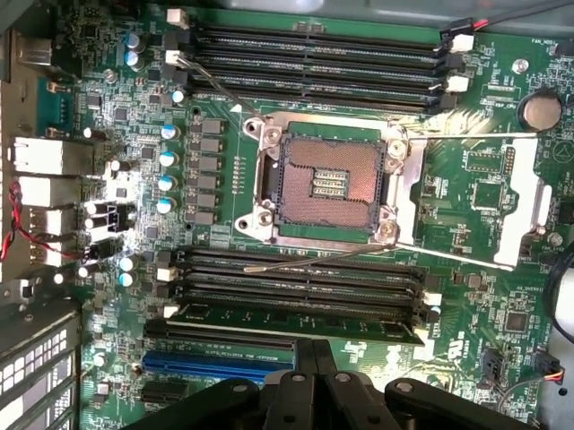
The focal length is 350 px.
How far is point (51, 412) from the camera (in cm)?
19.8
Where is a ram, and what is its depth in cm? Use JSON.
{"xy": [296, 315], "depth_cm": 20.3}
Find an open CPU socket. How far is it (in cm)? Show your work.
Location: (328, 178)
Opposite edges: (255, 176), (410, 190)
Apparent size = √((410 - 255)² + (190 - 176)²) = 156 px
Actual size ≈ 8.6 cm
Distance from the camera = focal length · actual size / apparent size = 350 · 8.6 / 156 = 19.3 cm
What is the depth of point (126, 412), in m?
0.22
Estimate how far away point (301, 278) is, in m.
0.21
